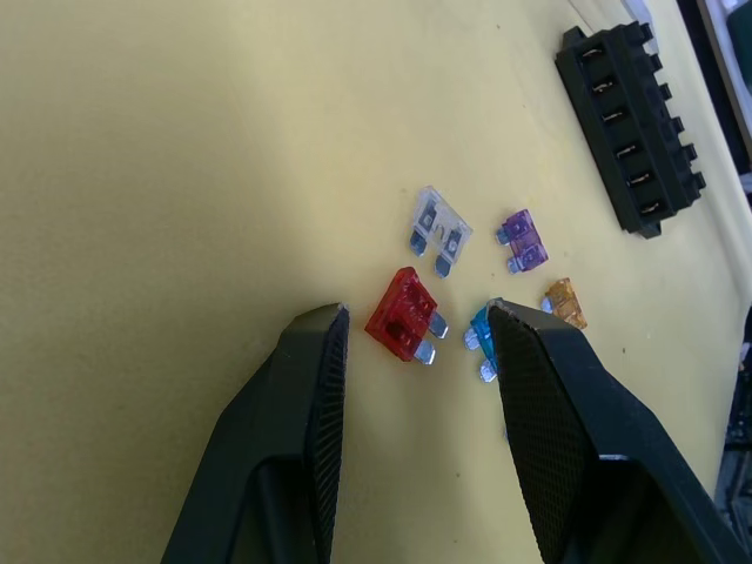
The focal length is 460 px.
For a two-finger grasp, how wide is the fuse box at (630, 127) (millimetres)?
Roughly 43 mm.
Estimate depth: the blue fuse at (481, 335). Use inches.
It's about 4.9 in away.
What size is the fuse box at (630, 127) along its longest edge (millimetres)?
I'd guess 95 mm.
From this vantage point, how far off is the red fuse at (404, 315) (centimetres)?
About 10.6 cm from the camera.
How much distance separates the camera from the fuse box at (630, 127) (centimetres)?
It's 21.4 cm away.
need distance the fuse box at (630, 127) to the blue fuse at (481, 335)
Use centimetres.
It's about 15.4 cm.
